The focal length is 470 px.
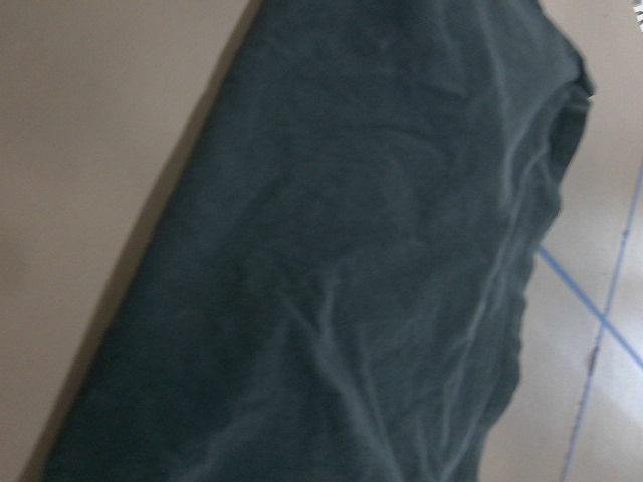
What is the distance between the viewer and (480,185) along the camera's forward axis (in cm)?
40.9

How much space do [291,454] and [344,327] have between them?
8.7cm

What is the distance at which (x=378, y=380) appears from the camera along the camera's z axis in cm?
34.6

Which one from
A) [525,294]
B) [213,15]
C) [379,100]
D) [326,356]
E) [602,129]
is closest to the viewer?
[213,15]

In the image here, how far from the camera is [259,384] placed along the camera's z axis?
276 millimetres

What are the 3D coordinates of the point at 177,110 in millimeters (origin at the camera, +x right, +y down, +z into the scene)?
(-76, -69, 244)

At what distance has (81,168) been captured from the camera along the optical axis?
0.716ft

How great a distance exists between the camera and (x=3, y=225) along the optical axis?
0.200 meters

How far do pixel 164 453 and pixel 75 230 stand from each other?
12.1cm

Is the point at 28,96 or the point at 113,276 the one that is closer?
the point at 28,96

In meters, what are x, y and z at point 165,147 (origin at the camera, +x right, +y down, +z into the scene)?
(-0.081, -0.050, 0.242)

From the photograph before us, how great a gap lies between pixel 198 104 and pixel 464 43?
9.73 inches

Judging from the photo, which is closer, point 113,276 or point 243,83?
point 113,276

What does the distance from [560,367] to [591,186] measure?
21.8cm

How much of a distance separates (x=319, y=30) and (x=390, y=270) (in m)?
0.172

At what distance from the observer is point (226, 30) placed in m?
0.259

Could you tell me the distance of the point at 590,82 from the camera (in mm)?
527

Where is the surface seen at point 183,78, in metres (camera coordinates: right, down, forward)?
(-0.073, -0.087, 0.245)

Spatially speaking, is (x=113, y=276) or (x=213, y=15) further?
(x=213, y=15)

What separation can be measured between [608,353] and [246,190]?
0.582 meters

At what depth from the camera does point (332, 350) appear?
0.309 meters

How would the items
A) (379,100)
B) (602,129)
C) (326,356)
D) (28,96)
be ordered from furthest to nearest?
(602,129)
(379,100)
(326,356)
(28,96)

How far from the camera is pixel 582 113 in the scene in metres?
0.519
